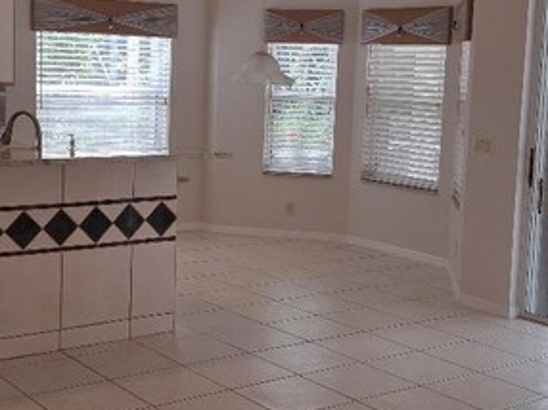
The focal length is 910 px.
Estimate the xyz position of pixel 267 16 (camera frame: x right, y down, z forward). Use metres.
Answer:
(-0.06, -1.60, 7.67)

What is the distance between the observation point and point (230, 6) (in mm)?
7758

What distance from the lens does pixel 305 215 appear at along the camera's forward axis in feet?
26.0

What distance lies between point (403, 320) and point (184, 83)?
130 inches

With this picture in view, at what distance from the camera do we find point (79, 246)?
4.56 meters

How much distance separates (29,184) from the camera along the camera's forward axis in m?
4.35

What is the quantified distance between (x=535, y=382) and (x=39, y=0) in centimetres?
455

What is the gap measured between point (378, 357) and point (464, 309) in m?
1.25

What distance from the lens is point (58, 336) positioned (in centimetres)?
455

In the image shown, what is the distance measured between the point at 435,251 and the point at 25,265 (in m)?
3.65

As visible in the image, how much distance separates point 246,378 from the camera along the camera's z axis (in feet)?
14.1

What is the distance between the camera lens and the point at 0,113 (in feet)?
22.2

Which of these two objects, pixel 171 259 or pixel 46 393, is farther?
pixel 171 259

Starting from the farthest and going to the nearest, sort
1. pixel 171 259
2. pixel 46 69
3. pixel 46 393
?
pixel 46 69 → pixel 171 259 → pixel 46 393

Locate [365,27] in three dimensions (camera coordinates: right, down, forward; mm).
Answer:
(743, -1457, 7491)

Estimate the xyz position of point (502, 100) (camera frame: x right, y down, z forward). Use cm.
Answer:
(137, -63, 554)

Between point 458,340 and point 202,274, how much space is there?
201 centimetres

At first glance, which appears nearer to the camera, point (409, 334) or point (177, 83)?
point (409, 334)

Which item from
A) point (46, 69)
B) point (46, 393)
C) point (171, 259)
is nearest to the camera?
point (46, 393)

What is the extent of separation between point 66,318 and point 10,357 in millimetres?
330

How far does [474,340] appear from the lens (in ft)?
16.8

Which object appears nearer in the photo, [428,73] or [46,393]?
[46,393]

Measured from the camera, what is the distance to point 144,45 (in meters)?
7.58
